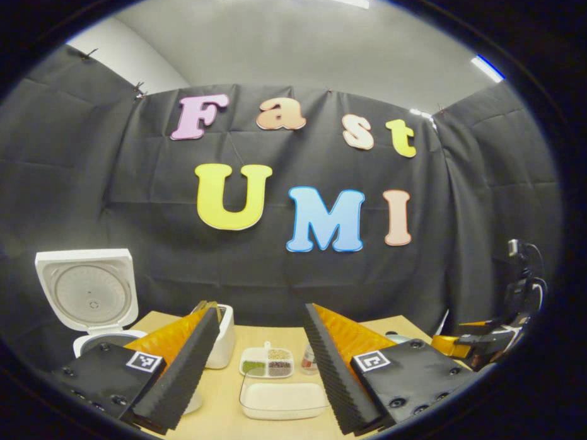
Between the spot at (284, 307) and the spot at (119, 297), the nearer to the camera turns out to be the spot at (119, 297).
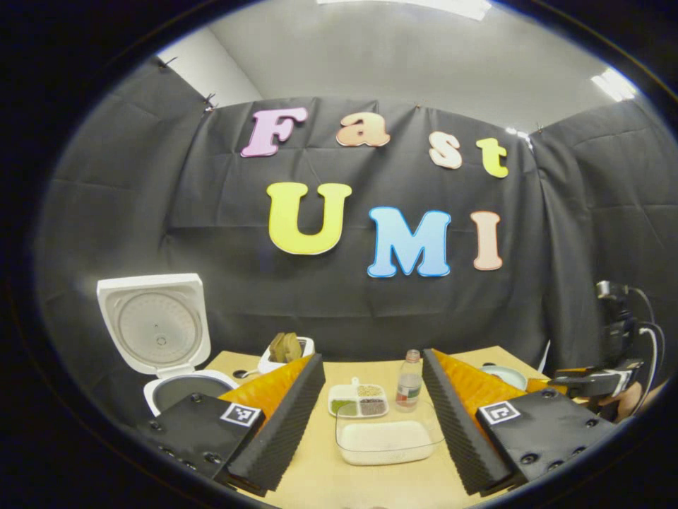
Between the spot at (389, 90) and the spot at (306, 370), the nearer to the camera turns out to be the spot at (306, 370).
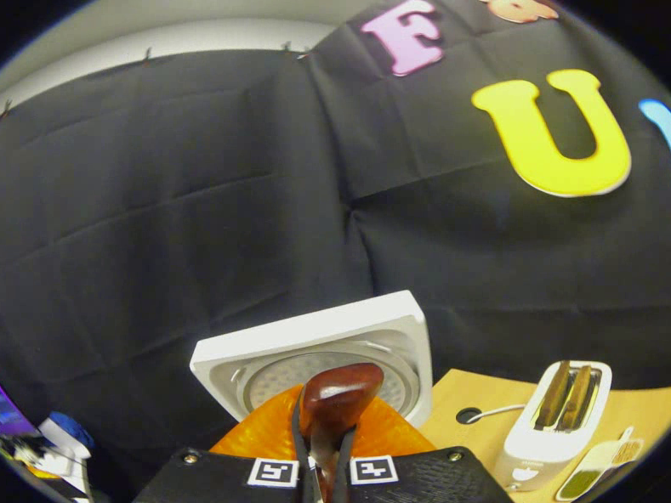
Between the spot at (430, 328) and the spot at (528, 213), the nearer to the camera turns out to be the spot at (528, 213).
